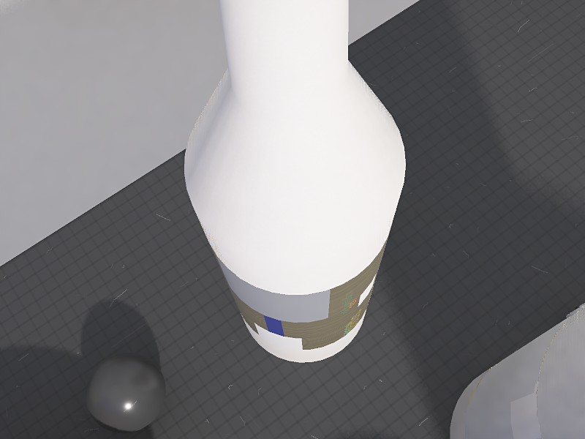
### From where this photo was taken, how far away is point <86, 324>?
From the look of it, point <86, 324> is 39.6 centimeters from the camera.

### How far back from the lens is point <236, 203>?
The distance from the camera to point <236, 203> is 19.9 centimeters.

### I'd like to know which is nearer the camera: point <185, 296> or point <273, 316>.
Checking point <185, 296> against point <273, 316>, the one with less depth is point <273, 316>.

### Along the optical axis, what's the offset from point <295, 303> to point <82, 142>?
Subtracting the depth of point <295, 303> from that of point <82, 142> gives 89.4 centimeters.

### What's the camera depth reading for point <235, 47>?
Looking through the camera, point <235, 47> is about 15.1 centimeters away.

